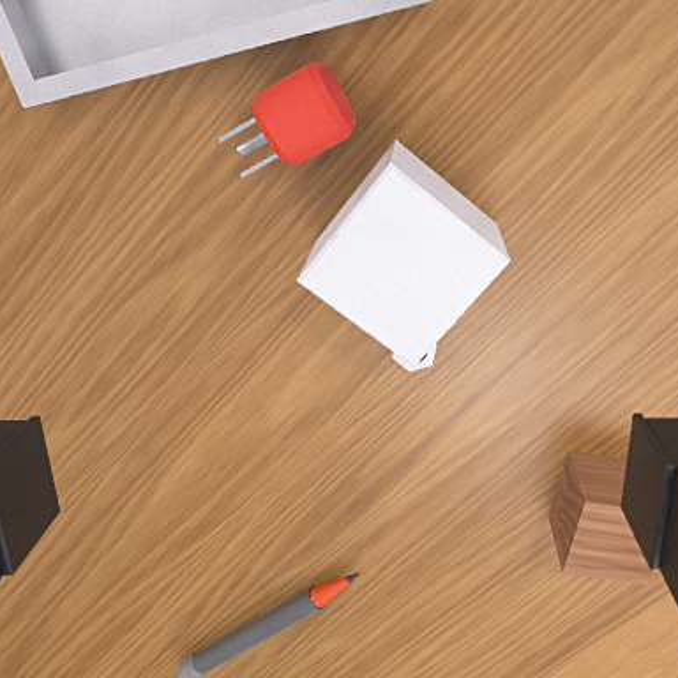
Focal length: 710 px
finger-to-plug gap (centimetres):
13.9
the cube at pixel <405, 255> forward offset from the fingertips along the gripper's axis (centimetres):
11.9
fingertip-to-marker lateral offset (centimetres; count right as positive):
-5.9
finger alignment to pixel <265, 608> (centimetres; use signs: + is right and up):
[-5.9, -19.0]
lateral correction for the cube at pixel <405, 255> (centimetres; positive means right):
1.0
required lateral move for the cube at pixel <595, 521>:
right
in-plane offset from the gripper's centerline to pixel <90, 654> (centimetres; positive means right and up):
[-14.9, -22.0]
